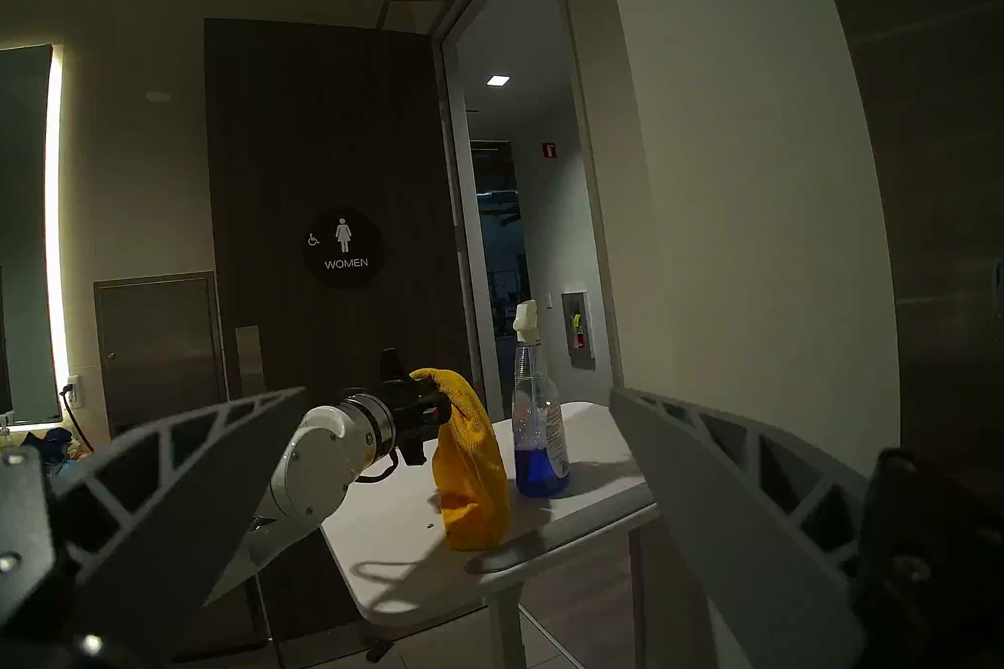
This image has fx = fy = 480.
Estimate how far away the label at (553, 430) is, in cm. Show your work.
Actual size ≈ 10.6 cm
Edges: (549, 404), (561, 477)
Apparent size = √((561 − 549)² + (477 − 404)²) = 74 px
Depth = focal length × actual size ÷ apparent size = 480 × 10.6 ÷ 74 = 68.8 cm
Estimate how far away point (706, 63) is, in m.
0.510
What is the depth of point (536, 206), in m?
4.279
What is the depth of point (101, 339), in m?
1.570
